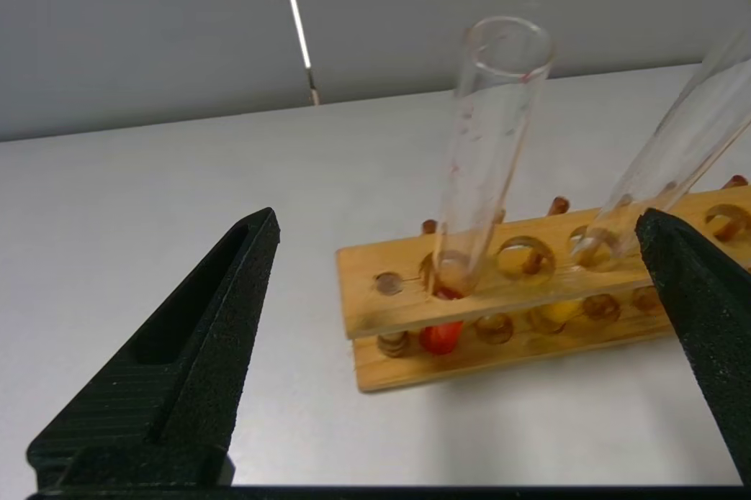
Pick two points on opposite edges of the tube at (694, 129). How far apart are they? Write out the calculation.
Real span ~ 1.8 cm
Edges: (671, 108), (721, 154)
Span in the image = sqrt((721 - 671)**2 + (154 - 108)**2) = 68 px
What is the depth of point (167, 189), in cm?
31.1
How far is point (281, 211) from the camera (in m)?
0.302
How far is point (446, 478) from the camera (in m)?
0.217
